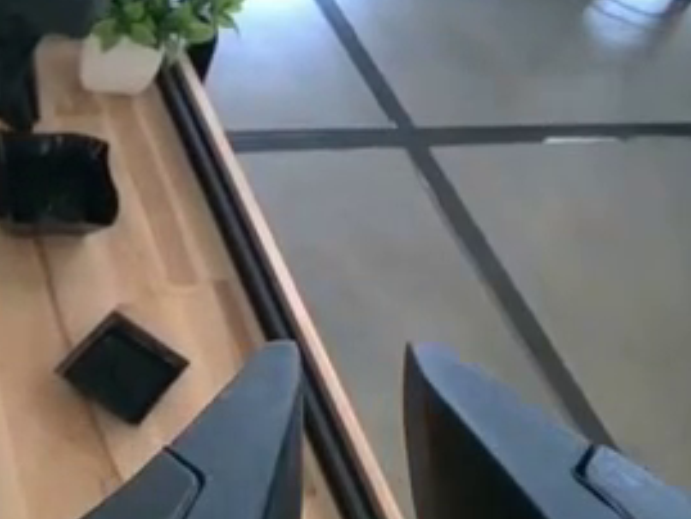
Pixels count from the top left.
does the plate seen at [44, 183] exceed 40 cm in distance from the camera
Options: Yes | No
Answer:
Yes
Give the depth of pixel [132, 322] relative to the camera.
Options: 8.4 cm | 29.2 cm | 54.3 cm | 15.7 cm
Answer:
54.3 cm
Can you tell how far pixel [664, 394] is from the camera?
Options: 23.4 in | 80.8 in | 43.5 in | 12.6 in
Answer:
80.8 in
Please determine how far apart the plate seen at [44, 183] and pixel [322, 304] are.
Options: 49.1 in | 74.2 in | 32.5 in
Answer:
49.1 in
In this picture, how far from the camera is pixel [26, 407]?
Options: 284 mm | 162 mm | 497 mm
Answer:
497 mm
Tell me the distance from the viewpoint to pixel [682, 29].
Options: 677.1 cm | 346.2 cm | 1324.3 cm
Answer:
346.2 cm
